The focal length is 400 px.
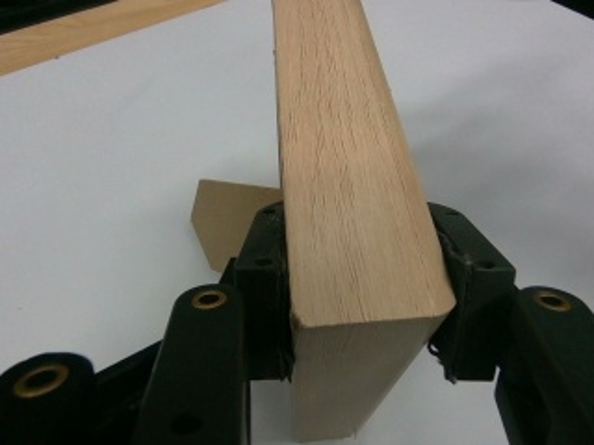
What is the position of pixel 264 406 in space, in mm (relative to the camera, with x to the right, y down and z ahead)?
(-13, 76, 167)

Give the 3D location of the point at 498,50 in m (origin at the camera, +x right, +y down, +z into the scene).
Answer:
(0.171, -0.146, 0.331)

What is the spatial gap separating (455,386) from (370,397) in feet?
0.277

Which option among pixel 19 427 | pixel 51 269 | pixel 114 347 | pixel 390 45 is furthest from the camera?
pixel 390 45

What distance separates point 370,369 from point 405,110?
232mm

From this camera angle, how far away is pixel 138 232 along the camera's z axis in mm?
218

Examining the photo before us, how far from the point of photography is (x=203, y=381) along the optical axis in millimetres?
55

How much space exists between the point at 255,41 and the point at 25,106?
6.74 inches

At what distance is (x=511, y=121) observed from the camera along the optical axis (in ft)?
0.908

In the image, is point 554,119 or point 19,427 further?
point 554,119

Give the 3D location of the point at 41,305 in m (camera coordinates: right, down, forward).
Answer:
(-0.118, 0.038, 0.193)

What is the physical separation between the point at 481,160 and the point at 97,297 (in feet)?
0.767

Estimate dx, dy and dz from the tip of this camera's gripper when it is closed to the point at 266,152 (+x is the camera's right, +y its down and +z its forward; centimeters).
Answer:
(-3.5, -5.1, 14.1)

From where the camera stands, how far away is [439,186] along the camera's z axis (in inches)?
9.40

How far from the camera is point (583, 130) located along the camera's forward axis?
0.272 meters

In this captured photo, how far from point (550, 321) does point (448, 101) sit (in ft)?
0.846

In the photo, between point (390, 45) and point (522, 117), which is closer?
point (522, 117)

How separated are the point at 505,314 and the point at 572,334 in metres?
0.013

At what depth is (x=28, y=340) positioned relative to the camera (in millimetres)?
183

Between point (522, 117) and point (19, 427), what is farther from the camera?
point (522, 117)

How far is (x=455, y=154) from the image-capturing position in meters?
0.256

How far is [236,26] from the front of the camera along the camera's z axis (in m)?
0.343

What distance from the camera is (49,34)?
1.200 ft

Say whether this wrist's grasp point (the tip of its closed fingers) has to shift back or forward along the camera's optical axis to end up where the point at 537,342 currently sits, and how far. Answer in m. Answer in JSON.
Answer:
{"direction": "back", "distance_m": 0.052}

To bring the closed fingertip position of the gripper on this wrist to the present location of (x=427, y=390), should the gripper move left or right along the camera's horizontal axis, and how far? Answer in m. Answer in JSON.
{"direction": "right", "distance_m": 0.041}

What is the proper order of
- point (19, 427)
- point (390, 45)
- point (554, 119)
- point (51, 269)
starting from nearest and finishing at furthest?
point (19, 427) < point (51, 269) < point (554, 119) < point (390, 45)

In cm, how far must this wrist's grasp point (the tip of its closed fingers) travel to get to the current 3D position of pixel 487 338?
4.5
